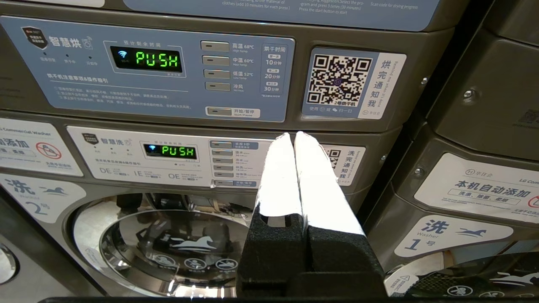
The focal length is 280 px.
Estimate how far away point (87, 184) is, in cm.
44.0
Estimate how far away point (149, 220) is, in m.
0.544
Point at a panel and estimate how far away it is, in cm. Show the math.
Location: (148, 67)
Opposite edges: (25, 61), (289, 82)
Apparent size = √((289 − 25)² + (82 − 61)²) = 265 px
True size ≈ 28.3 cm
Distance from the camera = focal length × true size ÷ apparent size = 280 × 28.3 ÷ 265 = 29.9 cm
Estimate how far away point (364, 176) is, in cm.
43.6
